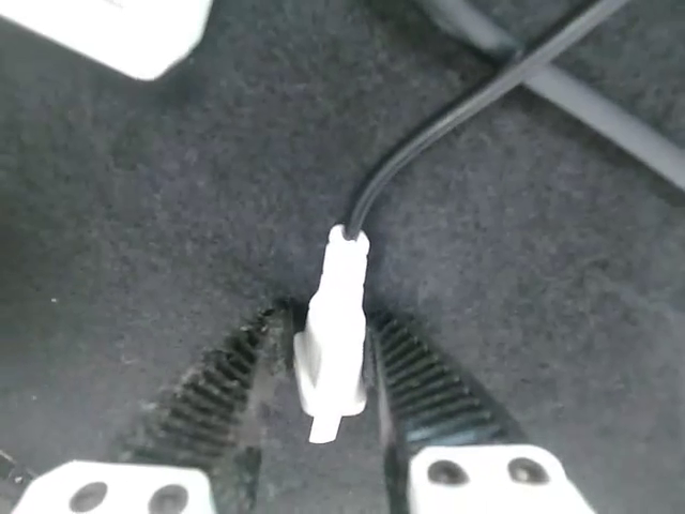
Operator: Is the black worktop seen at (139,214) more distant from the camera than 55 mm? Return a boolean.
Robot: True
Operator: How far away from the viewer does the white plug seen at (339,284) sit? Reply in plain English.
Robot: Estimated at 112 mm.
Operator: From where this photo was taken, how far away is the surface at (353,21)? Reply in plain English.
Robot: Approximately 85 mm.
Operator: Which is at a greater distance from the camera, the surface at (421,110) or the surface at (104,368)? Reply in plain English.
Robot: Probably the surface at (104,368).
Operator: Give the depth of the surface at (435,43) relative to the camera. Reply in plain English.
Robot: 85 mm.
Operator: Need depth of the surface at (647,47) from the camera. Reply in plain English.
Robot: I'd estimate 82 mm.
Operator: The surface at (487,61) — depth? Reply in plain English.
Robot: Depth: 86 mm.
